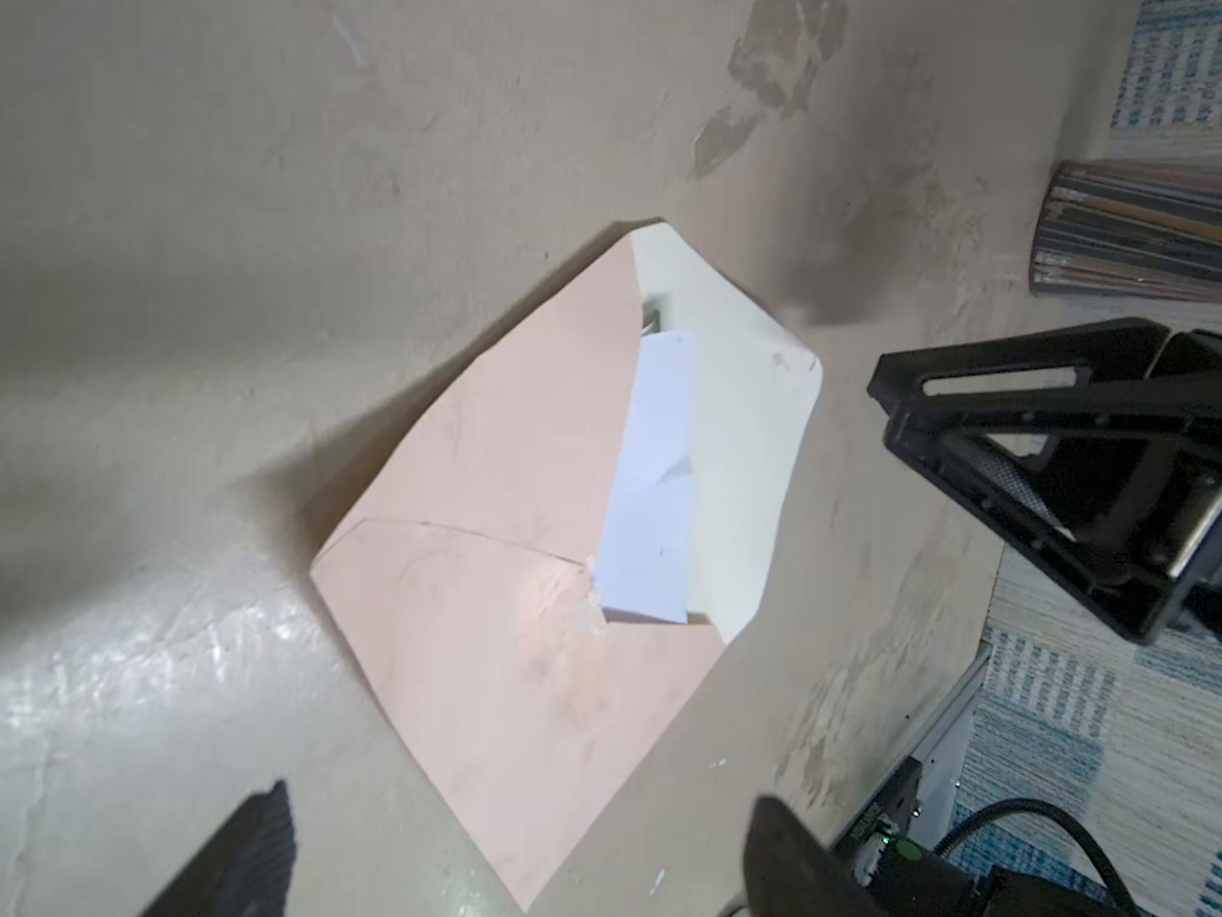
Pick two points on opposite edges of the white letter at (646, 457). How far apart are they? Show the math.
Actual size: about 8.5 cm
Opposite edges: (638, 619), (653, 333)
Size in pixels = sqrt((653 - 638)^2 + (619 - 333)^2) = 286 px
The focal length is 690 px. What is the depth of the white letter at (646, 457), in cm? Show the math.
Depth = focal length * actual size / size in pixels = 690 * 8.5 / 286 = 20.5 cm
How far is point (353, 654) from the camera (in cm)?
15.0
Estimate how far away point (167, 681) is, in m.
0.124
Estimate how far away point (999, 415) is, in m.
0.192
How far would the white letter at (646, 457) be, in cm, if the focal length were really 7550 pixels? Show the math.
Depth = focal length * actual size / size in pixels = 7550 * 8.5 / 286 = 224.4 cm
